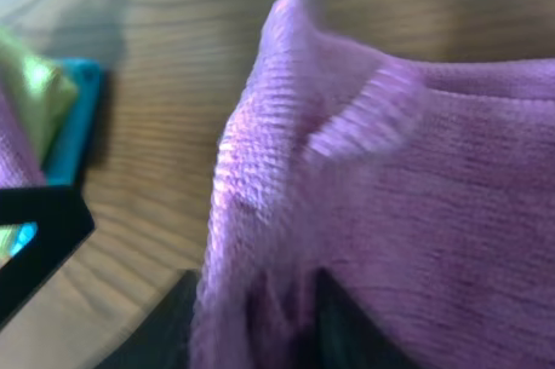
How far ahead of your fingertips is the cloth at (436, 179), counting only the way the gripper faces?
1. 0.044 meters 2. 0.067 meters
1
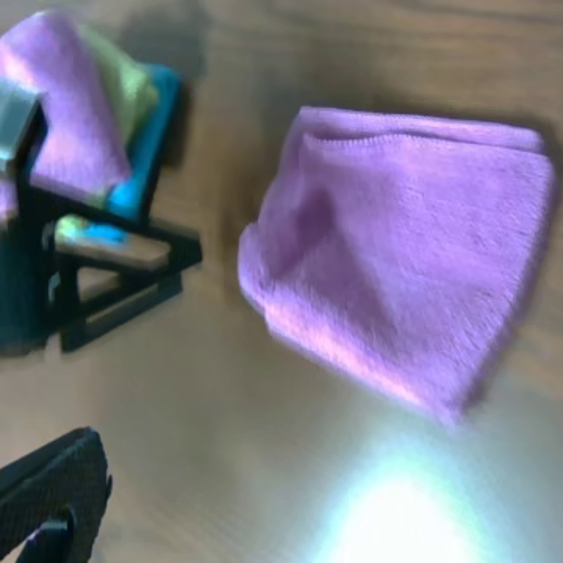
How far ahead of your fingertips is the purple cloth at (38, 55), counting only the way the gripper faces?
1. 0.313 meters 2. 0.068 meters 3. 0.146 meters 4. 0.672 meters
1
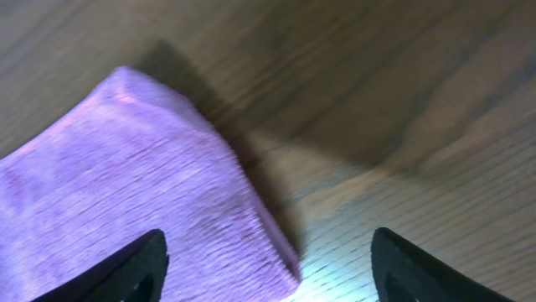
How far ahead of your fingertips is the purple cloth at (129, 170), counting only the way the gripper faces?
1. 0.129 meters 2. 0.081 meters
2
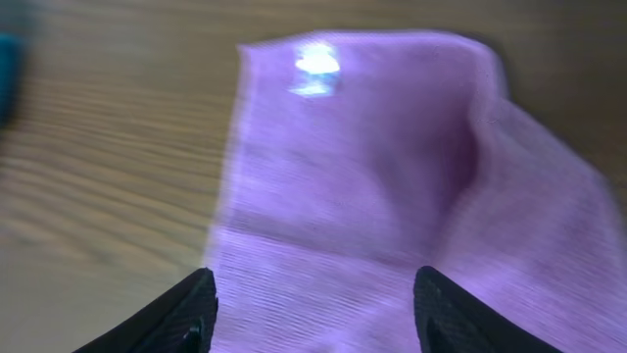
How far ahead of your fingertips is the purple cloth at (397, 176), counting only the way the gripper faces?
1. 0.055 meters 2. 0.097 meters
2
